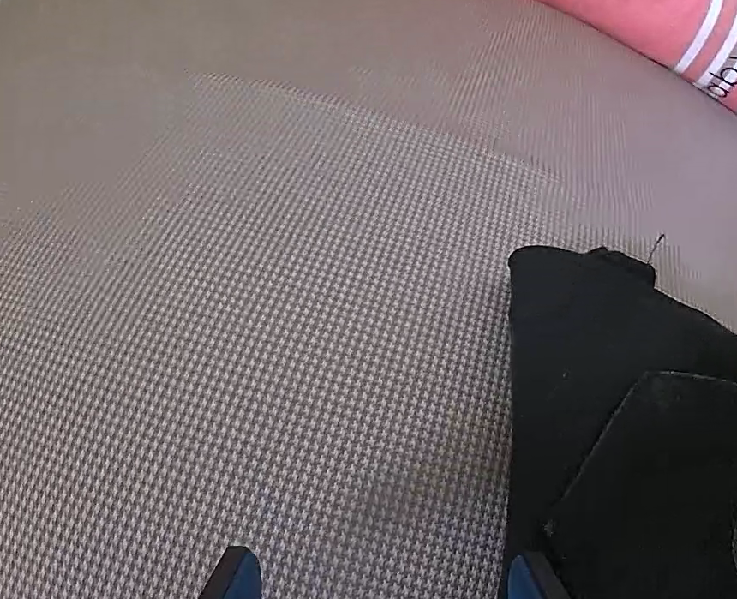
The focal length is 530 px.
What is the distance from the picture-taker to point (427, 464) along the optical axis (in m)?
0.15

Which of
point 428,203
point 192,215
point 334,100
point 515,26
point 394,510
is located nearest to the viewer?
point 394,510

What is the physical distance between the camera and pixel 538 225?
0.712 feet

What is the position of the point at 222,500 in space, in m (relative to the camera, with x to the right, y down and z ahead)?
(-0.040, 0.053, 0.132)

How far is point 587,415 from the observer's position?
0.12 meters

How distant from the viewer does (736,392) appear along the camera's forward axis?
4.91 inches

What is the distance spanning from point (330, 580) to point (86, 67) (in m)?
0.28

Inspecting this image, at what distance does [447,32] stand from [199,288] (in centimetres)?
25.2

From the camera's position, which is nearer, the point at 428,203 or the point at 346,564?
the point at 346,564

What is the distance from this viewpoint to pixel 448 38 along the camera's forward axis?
1.020ft

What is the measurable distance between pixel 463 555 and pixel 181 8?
13.59 inches

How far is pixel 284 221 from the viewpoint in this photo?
193 mm

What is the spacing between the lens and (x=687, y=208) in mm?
259

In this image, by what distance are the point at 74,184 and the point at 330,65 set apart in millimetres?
144

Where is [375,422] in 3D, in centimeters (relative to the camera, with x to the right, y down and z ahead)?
(0.2, 3.6, 15.3)

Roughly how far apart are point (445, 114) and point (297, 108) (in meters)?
0.07

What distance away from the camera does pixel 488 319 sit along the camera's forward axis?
0.599ft

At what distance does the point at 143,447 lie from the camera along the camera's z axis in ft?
0.45

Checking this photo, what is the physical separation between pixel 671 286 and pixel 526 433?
0.470 ft

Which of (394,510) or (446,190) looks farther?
(446,190)

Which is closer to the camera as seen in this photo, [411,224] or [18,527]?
[18,527]

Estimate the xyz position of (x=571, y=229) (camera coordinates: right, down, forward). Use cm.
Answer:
(8.8, -3.4, 22.1)

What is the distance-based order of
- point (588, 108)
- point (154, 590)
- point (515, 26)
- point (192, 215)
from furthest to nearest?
1. point (515, 26)
2. point (588, 108)
3. point (192, 215)
4. point (154, 590)
